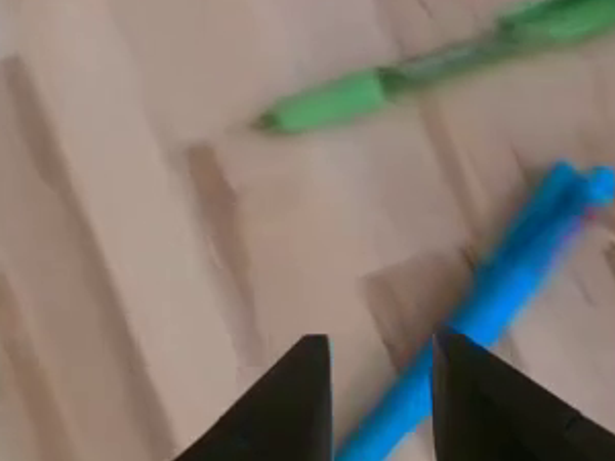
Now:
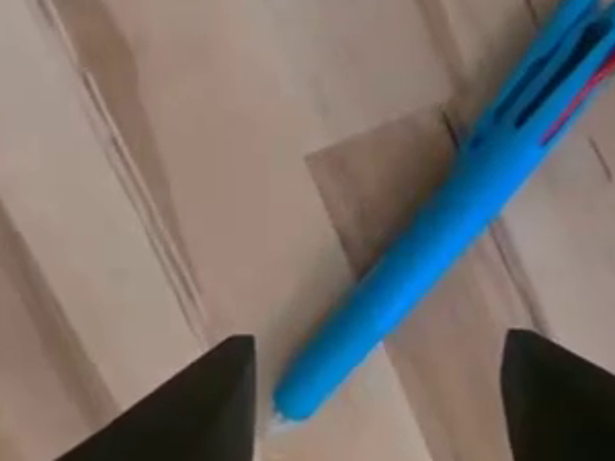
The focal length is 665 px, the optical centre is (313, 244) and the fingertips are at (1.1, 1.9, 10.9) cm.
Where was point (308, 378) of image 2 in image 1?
[356, 454]
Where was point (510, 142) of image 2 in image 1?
[513, 271]
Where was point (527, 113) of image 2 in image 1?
[523, 251]
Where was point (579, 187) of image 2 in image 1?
[568, 309]
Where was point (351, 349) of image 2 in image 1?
[390, 433]
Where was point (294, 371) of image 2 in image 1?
[345, 451]
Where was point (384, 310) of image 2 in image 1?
[417, 401]
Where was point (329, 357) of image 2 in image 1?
[372, 439]
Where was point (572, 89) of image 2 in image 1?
[555, 234]
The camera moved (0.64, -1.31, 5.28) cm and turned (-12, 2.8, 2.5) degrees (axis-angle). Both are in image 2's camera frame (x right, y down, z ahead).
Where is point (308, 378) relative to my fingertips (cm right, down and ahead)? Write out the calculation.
In image 1: (356, 454)
Lens distortion: small
With the camera's turn undone = (356, 454) rotated by (12, -2.8, -2.5) degrees = (328, 307)
Shift in y = 307 - 378 = -71 px
Pixels from centre = 307 - 244 = 63 px
Depth = (focal length * move down - pixels from centre * move ahead) / shift = (665 * (-1.31) - 63 * 5.28) / (-71) = (-871.15 - 332.64) / (-71) = -1203.79 / (-71) = 17.0 cm
Right of the camera = (x - centre x) * depth / focal length = (308 - 313) * 17.0 / 665 = -0.1 cm
Down from the camera = (y - centre y) * depth / focal length = (378 - 244) * 17.0 / 665 = 3.4 cm
Offset = (right, down, depth) - fingertips = (-0.1, 3.4, 17.0) - (1.1, 1.9, 10.9) = (-1.2, 1.5, 6.1) cm
If I closed now, would that point be between the fingertips? no
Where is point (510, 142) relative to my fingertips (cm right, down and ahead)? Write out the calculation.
In image 1: (513, 271)
Lens distortion: small
With the camera's turn undone = (513, 271) rotated by (12, -2.8, -2.5) degrees = (479, 123)
Shift in x = 479 - 510 = -31 px
Pixels from centre = 479 - 313 = 166 px
Depth = (focal length * move right - pixels from centre * move ahead) / shift = (665 * 0.64 - 166 * 5.28) / (-31) = (425.6 - 876.48) / (-31) = -450.88 / (-31) = 14.5 cm
Right of the camera = (x - centre x) * depth / focal length = (510 - 313) * 14.5 / 665 = 4.3 cm
Down from the camera = (y - centre y) * depth / focal length = (142 - 244) * 14.5 / 665 = -2.2 cm
Offset = (right, down, depth) - fingertips = (4.3, -2.2, 14.5) - (1.1, 1.9, 10.9) = (3.2, -4.1, 3.6) cm
If I closed now, would that point be between the fingertips? no
